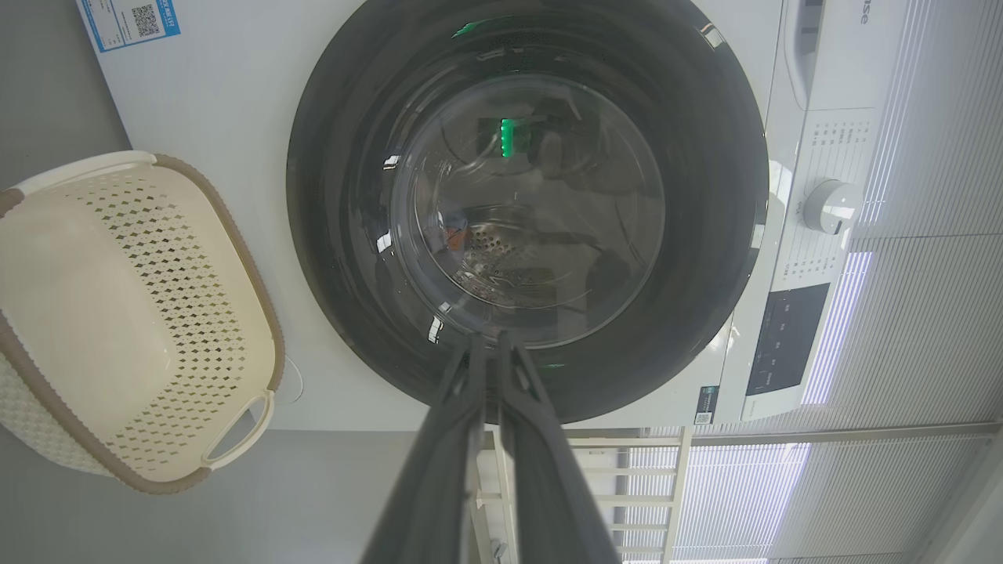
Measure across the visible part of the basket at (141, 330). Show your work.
Physical size ≈ 28.9 cm
Opposite edges: (141, 152), (141, 490)
Apparent size = 490 - 152 = 338 px
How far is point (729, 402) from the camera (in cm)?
50.9
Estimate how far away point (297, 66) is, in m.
0.374
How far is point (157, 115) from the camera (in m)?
0.399
